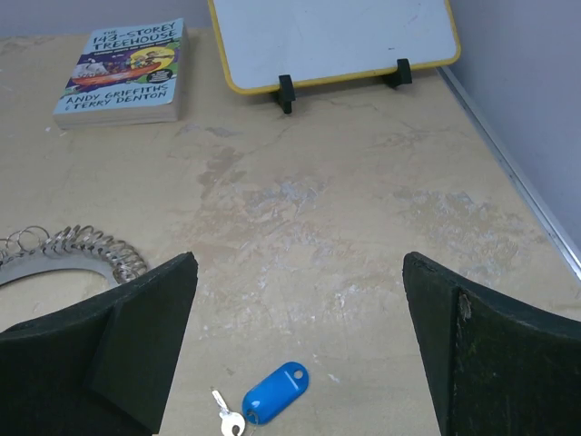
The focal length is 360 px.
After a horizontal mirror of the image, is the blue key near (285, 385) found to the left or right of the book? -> left
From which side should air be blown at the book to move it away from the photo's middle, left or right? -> right
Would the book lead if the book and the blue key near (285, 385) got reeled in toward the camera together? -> no
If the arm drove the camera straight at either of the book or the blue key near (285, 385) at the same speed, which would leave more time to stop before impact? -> the book
